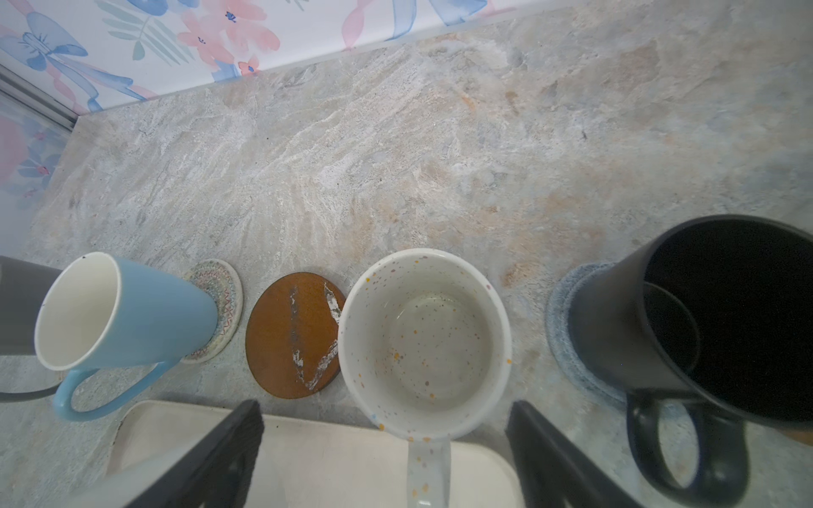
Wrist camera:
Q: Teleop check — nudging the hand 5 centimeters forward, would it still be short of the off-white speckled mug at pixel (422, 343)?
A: Yep.
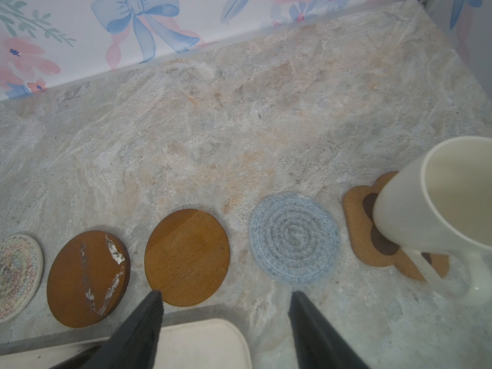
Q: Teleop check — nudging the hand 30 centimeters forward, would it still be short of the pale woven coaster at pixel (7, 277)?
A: Nope.
